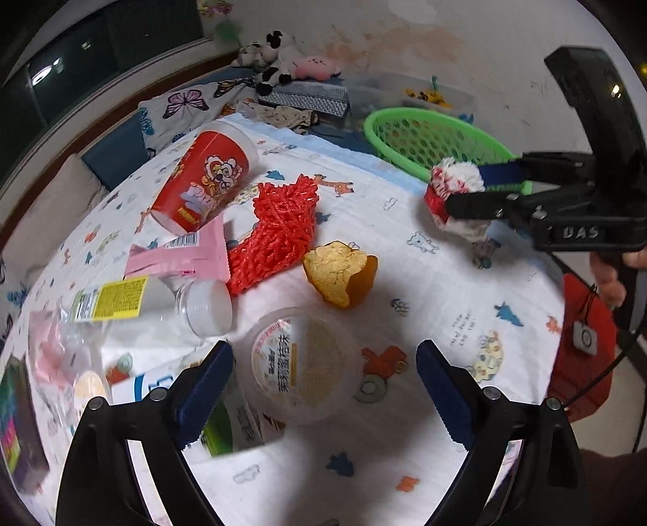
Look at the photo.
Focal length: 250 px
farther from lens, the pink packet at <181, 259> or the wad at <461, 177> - The pink packet
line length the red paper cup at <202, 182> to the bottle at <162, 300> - 12.9 cm
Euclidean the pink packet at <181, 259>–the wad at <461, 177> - 22.4 cm
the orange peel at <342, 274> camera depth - 16.6 cm
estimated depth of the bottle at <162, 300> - 13.8 cm
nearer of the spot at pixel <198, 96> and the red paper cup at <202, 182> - The red paper cup at <202, 182>
